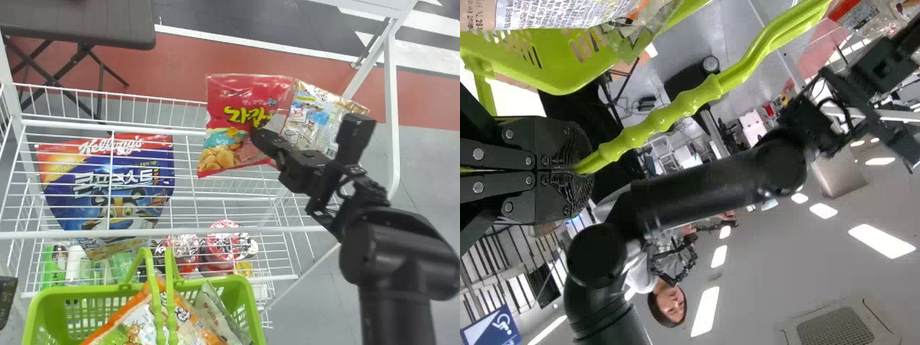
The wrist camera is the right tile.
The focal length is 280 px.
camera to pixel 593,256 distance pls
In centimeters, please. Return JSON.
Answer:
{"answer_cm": 33.5}
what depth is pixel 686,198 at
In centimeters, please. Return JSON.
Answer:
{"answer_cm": 35.4}
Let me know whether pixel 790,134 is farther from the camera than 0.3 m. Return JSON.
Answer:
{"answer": true}
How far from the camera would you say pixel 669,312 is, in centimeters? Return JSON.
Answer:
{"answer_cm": 169.6}
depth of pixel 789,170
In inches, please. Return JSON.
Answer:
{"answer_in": 14.3}
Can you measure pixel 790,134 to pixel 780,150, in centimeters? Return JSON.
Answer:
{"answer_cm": 4.7}
